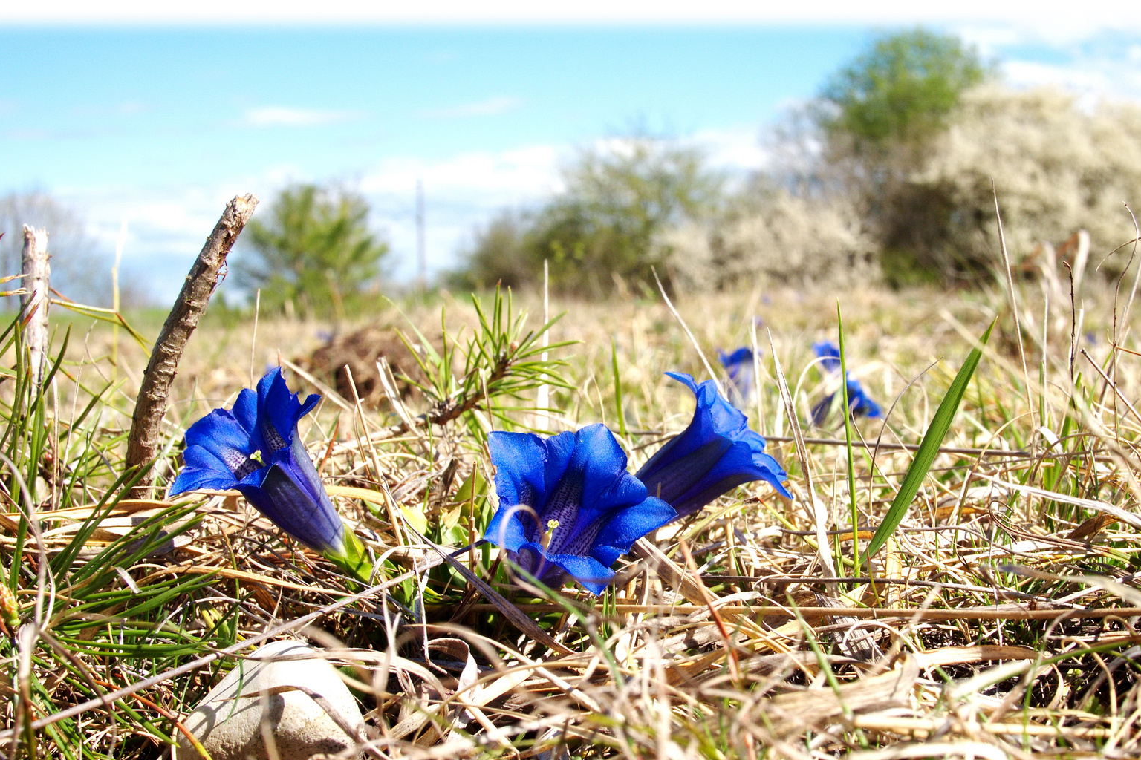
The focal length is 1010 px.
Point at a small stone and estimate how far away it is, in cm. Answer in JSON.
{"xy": [285, 715], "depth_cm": 20.4}
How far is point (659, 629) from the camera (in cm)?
23.6
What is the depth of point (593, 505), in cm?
22.5
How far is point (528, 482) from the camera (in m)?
0.22
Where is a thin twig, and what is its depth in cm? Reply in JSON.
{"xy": [180, 334], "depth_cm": 23.8}
